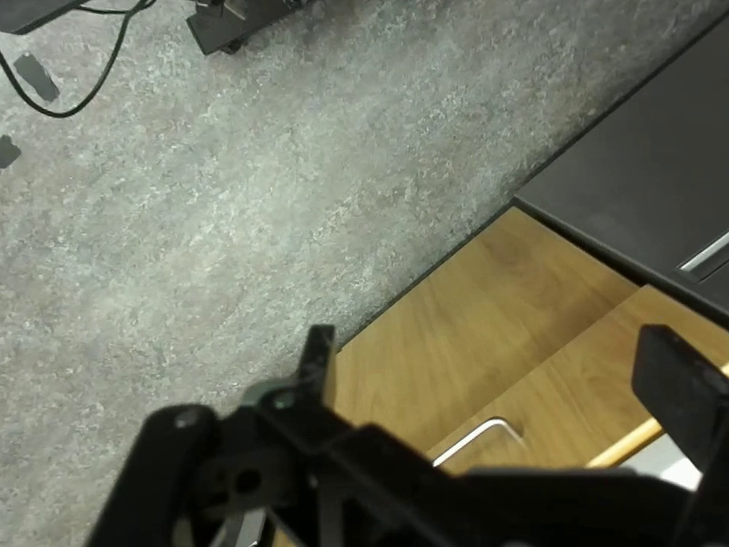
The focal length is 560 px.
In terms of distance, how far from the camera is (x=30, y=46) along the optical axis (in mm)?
1115

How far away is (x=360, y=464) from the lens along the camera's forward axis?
89 millimetres

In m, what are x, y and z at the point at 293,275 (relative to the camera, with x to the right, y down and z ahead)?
(-0.157, 0.004, 1.237)

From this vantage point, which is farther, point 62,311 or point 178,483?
point 62,311

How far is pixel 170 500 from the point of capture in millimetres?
88

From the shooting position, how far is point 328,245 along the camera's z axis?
4.000ft

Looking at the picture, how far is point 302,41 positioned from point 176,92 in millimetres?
276

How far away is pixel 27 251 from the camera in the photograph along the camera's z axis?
1224 millimetres

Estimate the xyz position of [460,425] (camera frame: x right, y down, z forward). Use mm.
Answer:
(104, 165, 600)

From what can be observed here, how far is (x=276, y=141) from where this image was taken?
1.161m

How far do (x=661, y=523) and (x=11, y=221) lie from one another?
138.9 centimetres

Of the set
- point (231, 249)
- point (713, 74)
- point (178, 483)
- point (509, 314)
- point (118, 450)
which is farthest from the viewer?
point (118, 450)

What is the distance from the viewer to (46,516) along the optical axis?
139.8 centimetres

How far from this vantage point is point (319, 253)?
1223mm

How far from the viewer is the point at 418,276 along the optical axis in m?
1.238

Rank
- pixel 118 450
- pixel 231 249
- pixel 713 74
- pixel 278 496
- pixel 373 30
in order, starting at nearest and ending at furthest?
1. pixel 278 496
2. pixel 713 74
3. pixel 373 30
4. pixel 231 249
5. pixel 118 450

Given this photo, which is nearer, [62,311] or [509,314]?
[509,314]

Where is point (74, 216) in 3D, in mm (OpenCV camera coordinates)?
(-621, -121, 1204)

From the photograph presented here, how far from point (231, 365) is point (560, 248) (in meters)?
0.823

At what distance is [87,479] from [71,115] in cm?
86.2

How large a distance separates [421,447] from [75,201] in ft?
3.125

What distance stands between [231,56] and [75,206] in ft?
1.512

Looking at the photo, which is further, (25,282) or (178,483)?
(25,282)
